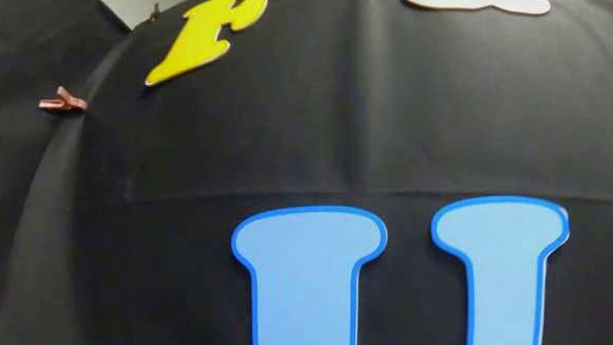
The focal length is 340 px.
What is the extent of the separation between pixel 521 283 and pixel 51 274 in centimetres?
66.0

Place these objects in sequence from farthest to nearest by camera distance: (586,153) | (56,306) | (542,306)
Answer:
1. (56,306)
2. (586,153)
3. (542,306)

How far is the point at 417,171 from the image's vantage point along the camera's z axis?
0.308 metres

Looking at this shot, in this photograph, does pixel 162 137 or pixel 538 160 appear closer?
pixel 538 160

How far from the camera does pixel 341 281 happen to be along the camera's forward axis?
283mm

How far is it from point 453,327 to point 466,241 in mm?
86

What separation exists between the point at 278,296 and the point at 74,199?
1.514ft

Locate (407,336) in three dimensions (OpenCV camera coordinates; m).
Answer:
(0.088, 0.155, 0.245)

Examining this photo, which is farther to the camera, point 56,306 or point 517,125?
point 56,306

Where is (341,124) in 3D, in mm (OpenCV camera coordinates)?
(37, -62, 368)

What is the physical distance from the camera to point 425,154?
0.313 meters

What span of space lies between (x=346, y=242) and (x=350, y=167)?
0.088 meters

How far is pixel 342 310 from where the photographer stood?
271mm

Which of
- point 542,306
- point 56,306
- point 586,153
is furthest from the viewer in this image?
point 56,306

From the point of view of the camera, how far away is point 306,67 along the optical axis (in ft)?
1.456

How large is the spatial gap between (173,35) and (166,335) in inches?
27.90

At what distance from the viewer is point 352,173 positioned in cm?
33.1

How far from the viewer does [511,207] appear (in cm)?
25.8

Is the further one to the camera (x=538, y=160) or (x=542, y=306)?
(x=538, y=160)

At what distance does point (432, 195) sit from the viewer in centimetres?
29.1

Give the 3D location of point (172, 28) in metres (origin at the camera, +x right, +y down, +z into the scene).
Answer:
(-0.322, -0.426, 0.720)

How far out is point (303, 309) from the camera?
11.17 inches

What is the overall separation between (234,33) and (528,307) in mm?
649
